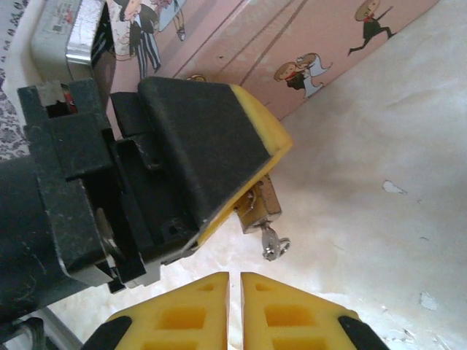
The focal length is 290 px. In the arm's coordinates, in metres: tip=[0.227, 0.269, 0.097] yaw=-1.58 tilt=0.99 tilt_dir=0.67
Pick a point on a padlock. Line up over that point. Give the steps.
Padlock: at (257, 206)
Going straight down, the gripper lands at: (345, 272)
Error right in the image ≈ -0.011 m
Error up in the image ≈ 0.031 m
Image right, in the arm's axes = (cos(yaw), sin(yaw)) = (cos(-1.58), sin(-1.58)) = (-0.009, -1.000)
Image up, in the arm's axes = (-sin(yaw), cos(yaw)) = (1.000, -0.009)
Move = error right × image right + error up × image up = -0.011 × (-0.009, -1.000) + 0.031 × (1.000, -0.009) = (0.031, 0.011) m
Goal = tip + move = (0.227, 0.269) + (0.031, 0.011) = (0.258, 0.280) m
Length of the move = √(0.031² + 0.011²) = 0.033 m
Lined up before moving (within 0.02 m)? 0.033 ≥ 0.02, so no
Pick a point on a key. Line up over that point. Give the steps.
Key: at (274, 246)
Going straight down, the gripper lands at: (345, 272)
Error right in the image ≈ -0.016 m
Error up in the image ≈ 0.014 m
Image right, in the arm's axes = (cos(yaw), sin(yaw)) = (cos(-1.58), sin(-1.58)) = (-0.009, -1.000)
Image up, in the arm's axes = (-sin(yaw), cos(yaw)) = (1.000, -0.009)
Move = error right × image right + error up × image up = -0.016 × (-0.009, -1.000) + 0.014 × (1.000, -0.009) = (0.014, 0.016) m
Goal = tip + move = (0.227, 0.269) + (0.014, 0.016) = (0.241, 0.285) m
Length of the move = √(0.014² + 0.016²) = 0.021 m
Lined up before moving (within 0.02 m)? 0.021 ≥ 0.02, so no
